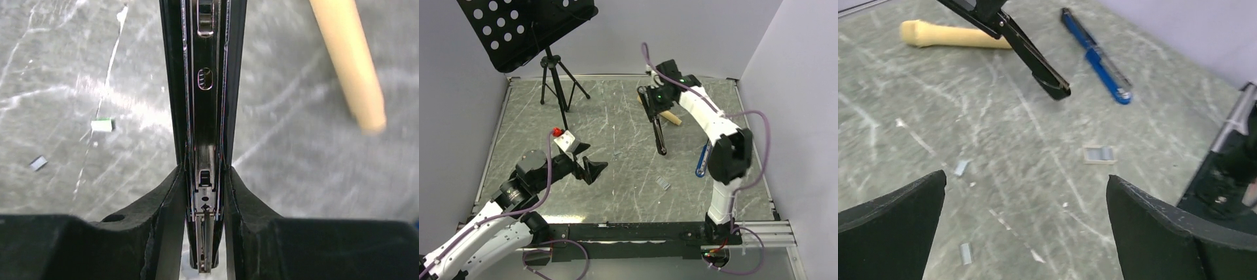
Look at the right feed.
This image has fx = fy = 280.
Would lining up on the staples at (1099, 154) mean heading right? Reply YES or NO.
YES
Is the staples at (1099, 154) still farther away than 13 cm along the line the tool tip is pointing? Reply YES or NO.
YES
